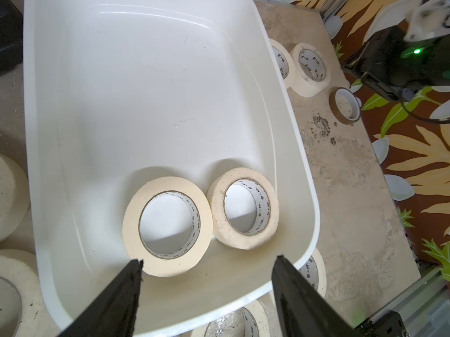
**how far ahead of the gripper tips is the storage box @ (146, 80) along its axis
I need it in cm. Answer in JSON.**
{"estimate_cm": 29.2}

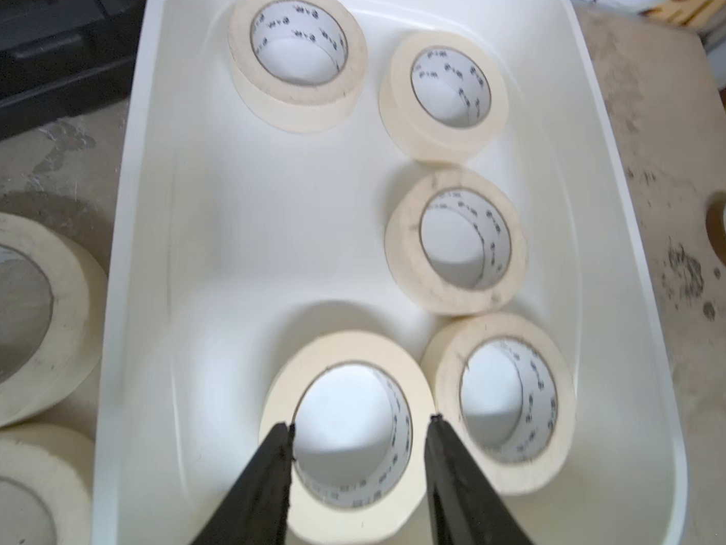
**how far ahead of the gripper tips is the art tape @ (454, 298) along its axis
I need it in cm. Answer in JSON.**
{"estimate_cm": 15.4}

